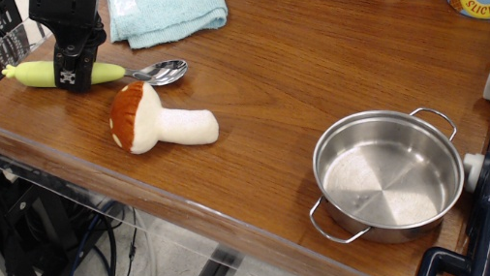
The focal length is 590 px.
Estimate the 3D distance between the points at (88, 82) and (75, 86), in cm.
1.6
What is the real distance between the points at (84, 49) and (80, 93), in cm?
4.9
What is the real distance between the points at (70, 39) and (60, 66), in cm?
3.2
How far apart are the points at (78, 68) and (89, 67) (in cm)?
0.8
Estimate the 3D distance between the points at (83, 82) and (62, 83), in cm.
2.0
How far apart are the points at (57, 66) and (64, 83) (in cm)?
2.6
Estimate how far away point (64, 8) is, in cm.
43.6
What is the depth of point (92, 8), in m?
0.438
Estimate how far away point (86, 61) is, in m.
0.451
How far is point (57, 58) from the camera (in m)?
0.447
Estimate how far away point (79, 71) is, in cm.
45.7
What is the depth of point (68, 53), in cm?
41.8
